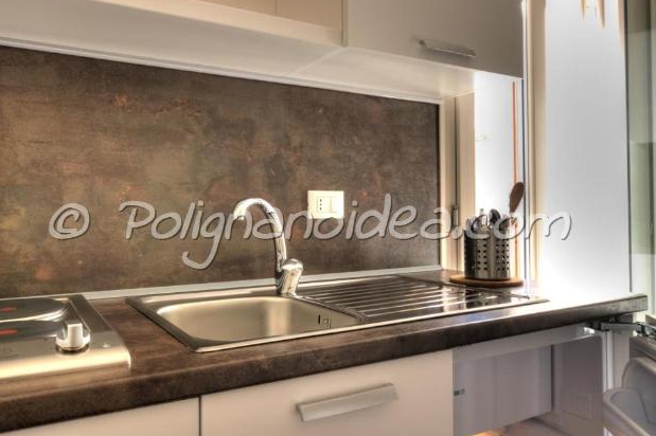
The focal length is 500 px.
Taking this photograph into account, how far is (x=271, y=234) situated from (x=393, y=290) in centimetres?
40

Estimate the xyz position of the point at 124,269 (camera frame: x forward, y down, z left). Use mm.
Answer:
(1287, 135, 540)

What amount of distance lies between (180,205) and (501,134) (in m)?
1.30

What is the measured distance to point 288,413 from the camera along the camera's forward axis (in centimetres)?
84

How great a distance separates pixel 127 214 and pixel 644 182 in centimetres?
218

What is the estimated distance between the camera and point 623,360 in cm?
142

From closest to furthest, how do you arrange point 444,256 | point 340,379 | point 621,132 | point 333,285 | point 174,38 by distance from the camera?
1. point 340,379
2. point 174,38
3. point 333,285
4. point 444,256
5. point 621,132

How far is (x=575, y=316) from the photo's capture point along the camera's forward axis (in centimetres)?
128

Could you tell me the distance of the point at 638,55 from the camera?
235 centimetres

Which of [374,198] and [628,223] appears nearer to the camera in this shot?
[374,198]

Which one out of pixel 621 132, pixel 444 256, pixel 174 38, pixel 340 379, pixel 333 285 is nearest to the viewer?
pixel 340 379

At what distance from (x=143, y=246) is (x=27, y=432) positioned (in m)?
0.74

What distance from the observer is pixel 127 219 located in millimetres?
1287

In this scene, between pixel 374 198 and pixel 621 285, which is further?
pixel 621 285

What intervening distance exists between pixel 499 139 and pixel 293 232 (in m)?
0.96

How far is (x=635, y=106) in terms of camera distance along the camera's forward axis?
2.34 m

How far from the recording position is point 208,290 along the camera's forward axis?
140 centimetres

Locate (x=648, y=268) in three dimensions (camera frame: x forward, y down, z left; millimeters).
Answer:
(2355, 214, -1386)

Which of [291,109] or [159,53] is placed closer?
[159,53]

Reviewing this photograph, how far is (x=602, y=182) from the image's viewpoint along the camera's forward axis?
2.31m

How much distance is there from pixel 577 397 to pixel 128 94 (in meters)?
1.51

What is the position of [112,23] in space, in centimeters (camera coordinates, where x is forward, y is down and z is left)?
(104, -43, 47)

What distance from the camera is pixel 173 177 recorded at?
1.35m
